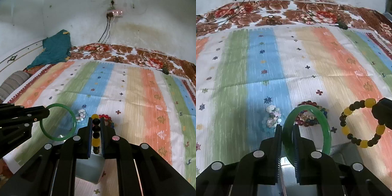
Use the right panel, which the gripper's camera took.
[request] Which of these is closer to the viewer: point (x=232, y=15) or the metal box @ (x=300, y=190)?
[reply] The metal box @ (x=300, y=190)
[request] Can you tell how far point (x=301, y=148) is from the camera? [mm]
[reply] About 87 mm
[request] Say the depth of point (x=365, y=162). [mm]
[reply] About 257 mm
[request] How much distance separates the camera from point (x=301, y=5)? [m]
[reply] About 0.757 m
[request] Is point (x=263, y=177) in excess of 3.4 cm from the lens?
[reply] Yes
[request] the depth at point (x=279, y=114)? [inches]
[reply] About 12.7 in
